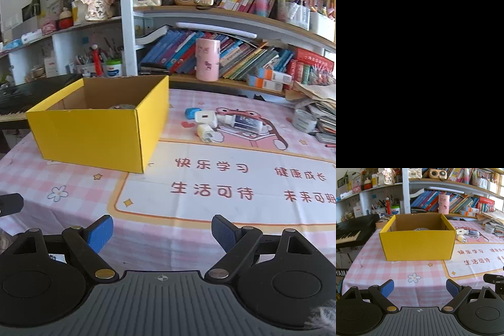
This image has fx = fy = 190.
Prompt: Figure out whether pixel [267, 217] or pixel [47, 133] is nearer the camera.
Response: pixel [267, 217]

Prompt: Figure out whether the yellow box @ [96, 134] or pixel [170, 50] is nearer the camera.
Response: yellow box @ [96, 134]

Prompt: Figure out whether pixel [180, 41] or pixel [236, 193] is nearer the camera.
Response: pixel [236, 193]

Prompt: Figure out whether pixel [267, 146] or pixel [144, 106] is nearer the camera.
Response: pixel [144, 106]

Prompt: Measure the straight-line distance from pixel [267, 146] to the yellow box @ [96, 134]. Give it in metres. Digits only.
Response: 0.353

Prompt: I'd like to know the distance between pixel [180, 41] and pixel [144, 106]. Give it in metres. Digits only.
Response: 0.547

